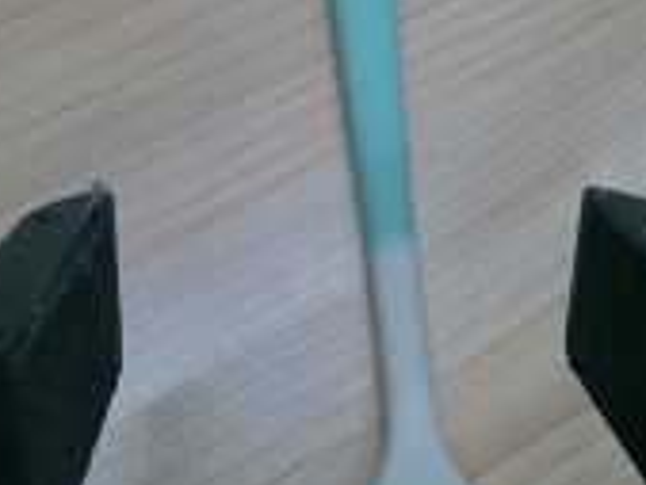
- Is the camera closer to point (540, 21) than to point (387, 463)? True or false?
= false
- Q: distance between point (387, 463) and point (498, 307), in inches?
= 1.5
- Give me the range from the camera to point (200, 441). Measure in inches.
= 5.8
- how far point (200, 441) from point (540, 21)
Measure in inches.
= 4.6
- Tell me the distance from the viewpoint to point (116, 166). Measure in inches.
= 6.4
